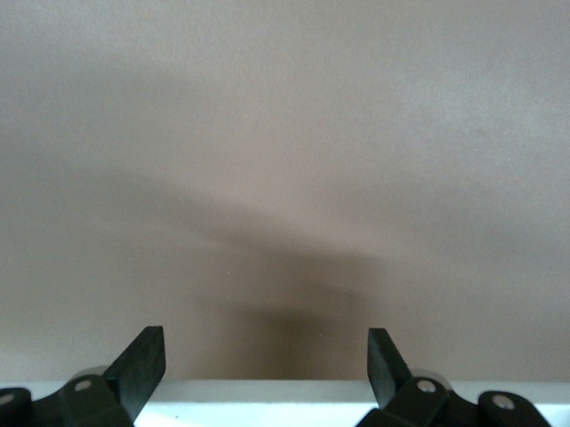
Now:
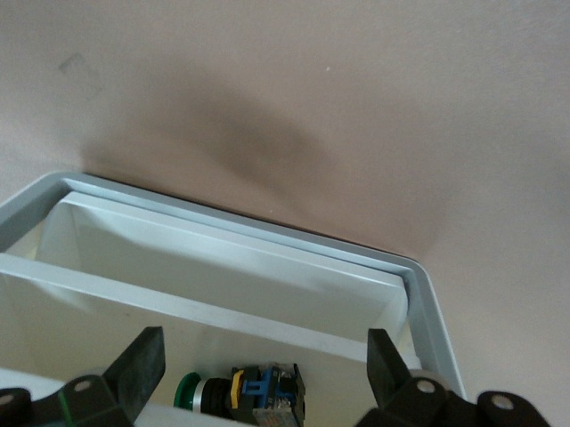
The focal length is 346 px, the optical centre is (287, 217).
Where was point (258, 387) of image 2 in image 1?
out of view
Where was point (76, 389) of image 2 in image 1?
on the gripper
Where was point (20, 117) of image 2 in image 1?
hidden
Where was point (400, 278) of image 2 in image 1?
out of view
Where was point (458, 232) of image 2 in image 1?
hidden
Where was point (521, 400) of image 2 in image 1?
on the gripper
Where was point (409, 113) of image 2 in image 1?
hidden
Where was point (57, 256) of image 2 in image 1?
out of view
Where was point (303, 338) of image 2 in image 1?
out of view
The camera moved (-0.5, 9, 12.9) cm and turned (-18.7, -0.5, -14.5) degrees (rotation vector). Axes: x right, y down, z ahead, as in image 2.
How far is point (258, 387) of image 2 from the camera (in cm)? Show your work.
Match in image 1: out of view, so can't triangulate
Depth ≈ 20.6 cm
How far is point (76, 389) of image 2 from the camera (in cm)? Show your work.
Match in image 1: it moves with the camera, so can't triangulate
Depth ≈ 10.2 cm
